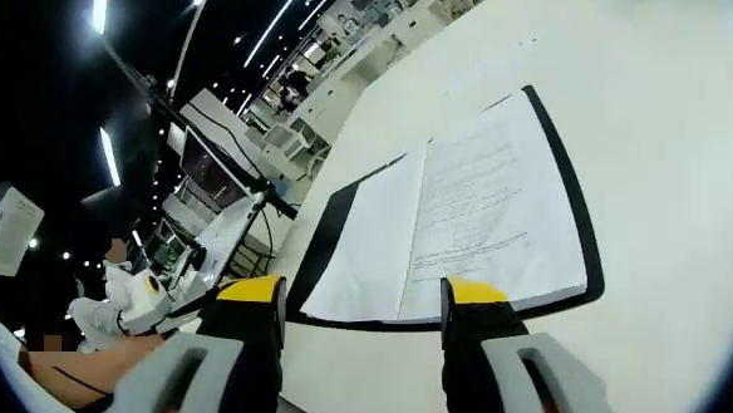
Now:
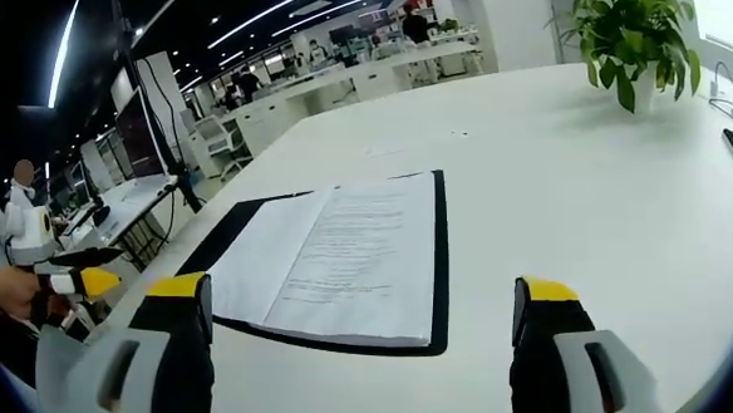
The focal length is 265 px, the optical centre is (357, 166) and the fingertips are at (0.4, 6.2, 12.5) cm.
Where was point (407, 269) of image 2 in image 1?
[540, 206]
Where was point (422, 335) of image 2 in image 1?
[579, 281]
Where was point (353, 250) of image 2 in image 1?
[473, 203]
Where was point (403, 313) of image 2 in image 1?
[553, 259]
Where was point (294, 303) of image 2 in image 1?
[428, 284]
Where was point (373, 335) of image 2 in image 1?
[527, 297]
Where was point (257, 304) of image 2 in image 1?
[386, 297]
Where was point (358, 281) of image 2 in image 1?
[491, 238]
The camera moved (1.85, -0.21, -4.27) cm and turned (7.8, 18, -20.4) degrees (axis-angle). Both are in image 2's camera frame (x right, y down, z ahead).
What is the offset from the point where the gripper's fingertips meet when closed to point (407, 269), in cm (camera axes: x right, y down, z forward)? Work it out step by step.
In image 1: (540, 206)
Lens distortion: too large to triangulate
Depth by eye ≈ 27.3 cm
Right of the camera ≈ 5.6 cm
Down from the camera ≈ 11.3 cm
From the fingertips = (right, down, depth) − fingertips = (5.6, 11.3, 27.3) − (0.4, 6.2, 12.5) = (5.2, 5.1, 14.8) cm
If I closed now, would that point be between the fingertips? no
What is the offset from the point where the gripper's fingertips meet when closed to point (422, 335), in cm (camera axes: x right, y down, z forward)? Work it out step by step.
In image 1: (579, 281)
Lens distortion: too large to triangulate
Depth by eye ≈ 19.2 cm
Right of the camera ≈ 5.7 cm
Down from the camera ≈ 14.8 cm
From the fingertips = (right, down, depth) − fingertips = (5.7, 14.8, 19.2) − (0.4, 6.2, 12.5) = (5.3, 8.6, 6.7) cm
If I closed now, would that point be between the fingertips? no
